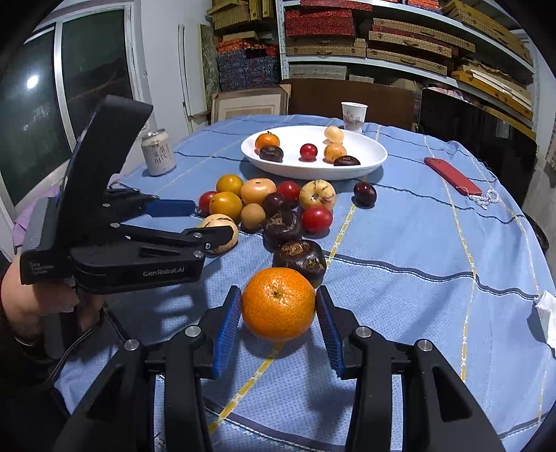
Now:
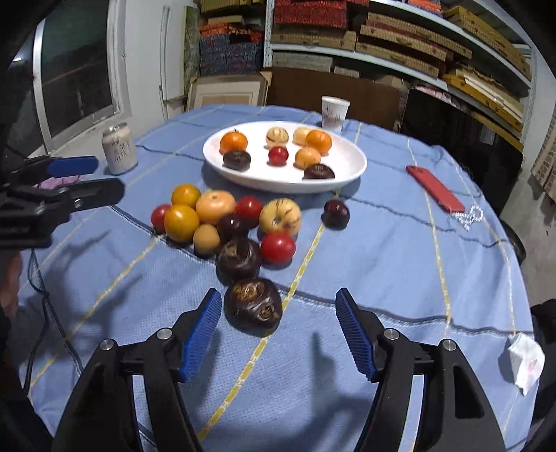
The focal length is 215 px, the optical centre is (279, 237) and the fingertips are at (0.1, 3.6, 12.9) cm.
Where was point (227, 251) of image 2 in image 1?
[273, 221]
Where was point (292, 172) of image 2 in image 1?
[323, 164]
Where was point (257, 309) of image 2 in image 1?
[304, 261]
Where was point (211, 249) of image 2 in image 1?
[258, 222]
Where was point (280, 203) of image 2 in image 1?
[317, 182]
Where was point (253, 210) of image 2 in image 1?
[292, 191]
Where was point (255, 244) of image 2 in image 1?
[298, 215]
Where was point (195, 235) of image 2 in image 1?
[242, 212]
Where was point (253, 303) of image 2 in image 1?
[301, 257]
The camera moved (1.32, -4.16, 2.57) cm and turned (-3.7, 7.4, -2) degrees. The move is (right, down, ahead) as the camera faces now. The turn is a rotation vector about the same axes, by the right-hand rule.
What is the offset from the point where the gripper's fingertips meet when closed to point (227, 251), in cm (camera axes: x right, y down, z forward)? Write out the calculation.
Same point in image 1: (273, 221)
Lens distortion: small
Corrected for the turn = (273, 221) rotated by (3.7, -7.4, 2) degrees = (246, 206)
Shift in y = 206 - 251 = -45 px
Pixels from centre = 206 - 237 = -31 px
Depth = (focal length * move down - pixels from centre * move ahead) / shift = (215 * (-4.16) - (-31) * 2.57) / (-45) = (-894.4 - (-79.67)) / (-45) = -814.73 / (-45) = 18.1 cm
Right of the camera = (x - centre x) * depth / focal length = (227 - 279) * 18.1 / 215 = -4.4 cm
Down from the camera = (y - centre y) * depth / focal length = (251 - 237) * 18.1 / 215 = 1.2 cm
From the fingertips = (right, down, depth) - fingertips = (-4.4, 1.2, 18.1) - (0.1, 3.6, 12.9) = (-4.5, -2.4, 5.2) cm
Between the fingers? no
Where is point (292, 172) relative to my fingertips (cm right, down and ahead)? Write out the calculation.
Same point in image 1: (323, 164)
Lens distortion: too large to triangulate
Depth by eye: about 30.3 cm
Right of the camera: about 1.9 cm
Down from the camera: about -9.5 cm
From the fingertips = (right, down, depth) - fingertips = (1.9, -9.5, 30.3) - (0.1, 3.6, 12.9) = (1.8, -13.1, 17.4) cm
Between the fingers? no
